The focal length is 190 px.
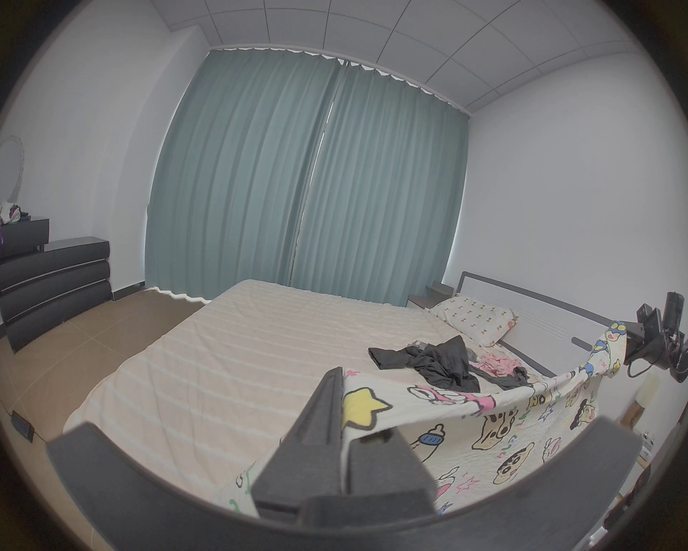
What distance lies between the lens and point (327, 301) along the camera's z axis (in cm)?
136.0

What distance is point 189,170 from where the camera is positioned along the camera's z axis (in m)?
1.319

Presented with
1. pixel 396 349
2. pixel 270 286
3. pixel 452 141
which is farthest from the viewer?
pixel 452 141

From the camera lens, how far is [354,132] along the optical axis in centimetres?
152.1

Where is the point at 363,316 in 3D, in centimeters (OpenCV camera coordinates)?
(13.9, 27.2, 121.4)

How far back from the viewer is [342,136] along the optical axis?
151.4 cm

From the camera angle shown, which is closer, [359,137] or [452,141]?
[359,137]

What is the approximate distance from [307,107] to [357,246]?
1.458 meters

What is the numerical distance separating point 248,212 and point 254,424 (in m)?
1.623

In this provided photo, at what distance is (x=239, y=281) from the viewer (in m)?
1.622

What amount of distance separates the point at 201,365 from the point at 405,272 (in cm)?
184.5

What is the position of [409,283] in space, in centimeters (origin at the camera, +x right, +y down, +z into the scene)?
(73.2, 8.8, 198.1)

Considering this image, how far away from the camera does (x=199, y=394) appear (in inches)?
13.95

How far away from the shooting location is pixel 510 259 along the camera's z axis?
3.923 feet

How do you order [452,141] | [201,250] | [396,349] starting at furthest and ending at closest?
[452,141], [201,250], [396,349]

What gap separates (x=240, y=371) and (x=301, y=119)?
1987mm

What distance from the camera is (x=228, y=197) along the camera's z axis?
1461 mm

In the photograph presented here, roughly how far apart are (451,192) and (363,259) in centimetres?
131.1

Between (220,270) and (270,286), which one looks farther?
(220,270)

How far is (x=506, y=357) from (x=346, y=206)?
1729 millimetres

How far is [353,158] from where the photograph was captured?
1575mm

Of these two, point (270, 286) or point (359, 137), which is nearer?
point (270, 286)

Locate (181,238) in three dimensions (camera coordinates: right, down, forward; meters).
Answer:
(-1.581, -0.360, 1.444)
